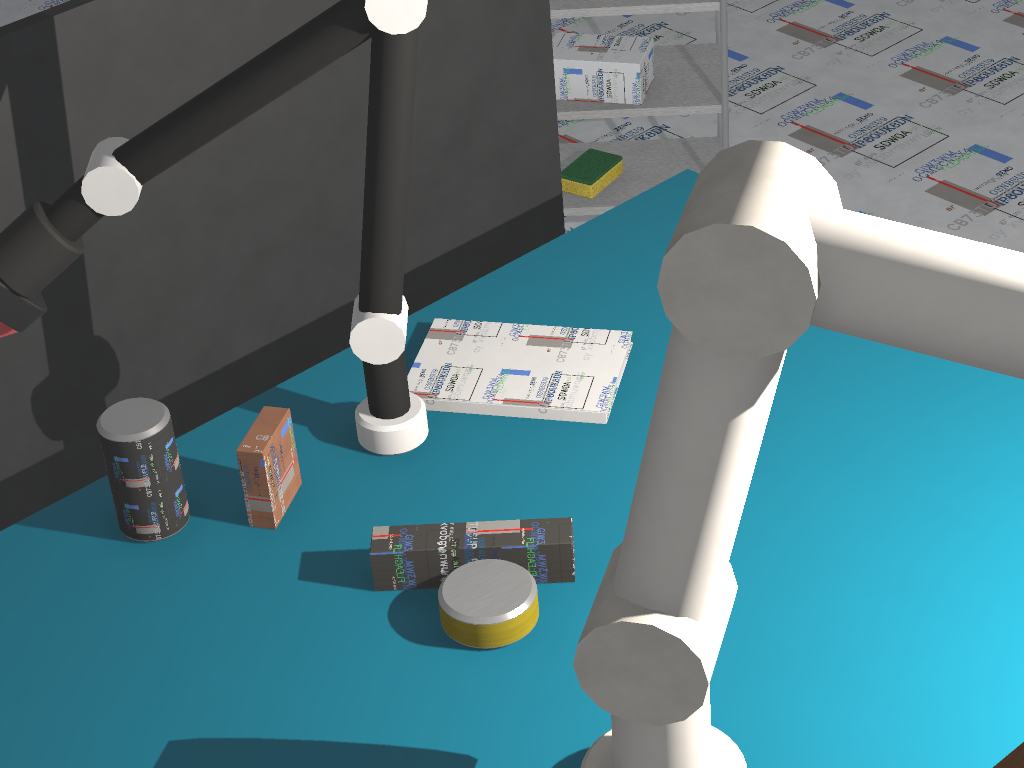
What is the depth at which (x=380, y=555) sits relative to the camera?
1.826 metres

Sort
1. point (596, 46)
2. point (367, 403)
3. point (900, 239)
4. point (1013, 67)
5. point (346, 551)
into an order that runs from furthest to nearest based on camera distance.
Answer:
1. point (1013, 67)
2. point (596, 46)
3. point (367, 403)
4. point (346, 551)
5. point (900, 239)

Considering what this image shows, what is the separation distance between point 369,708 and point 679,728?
0.314 meters

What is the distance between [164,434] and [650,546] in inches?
24.01

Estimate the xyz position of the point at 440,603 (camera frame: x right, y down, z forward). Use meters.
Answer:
(-0.061, 0.187, 1.781)

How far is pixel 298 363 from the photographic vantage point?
97.31 inches

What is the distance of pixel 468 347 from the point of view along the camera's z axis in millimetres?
2136

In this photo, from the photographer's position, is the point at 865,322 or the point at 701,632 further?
the point at 701,632

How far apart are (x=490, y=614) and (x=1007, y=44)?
2.700 metres

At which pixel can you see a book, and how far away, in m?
(520, 370), 2.094 m

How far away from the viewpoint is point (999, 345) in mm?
1255

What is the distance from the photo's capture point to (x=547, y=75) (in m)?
2.567

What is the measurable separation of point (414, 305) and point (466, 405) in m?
0.526

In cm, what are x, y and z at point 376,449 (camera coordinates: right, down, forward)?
(-13.0, 6.3, 201.0)

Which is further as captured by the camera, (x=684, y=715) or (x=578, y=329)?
(x=578, y=329)

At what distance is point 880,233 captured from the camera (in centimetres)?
127.1

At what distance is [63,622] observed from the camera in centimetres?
184.5

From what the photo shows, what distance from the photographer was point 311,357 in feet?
8.144

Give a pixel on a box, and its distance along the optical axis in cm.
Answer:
[468, 543], 182.4 cm
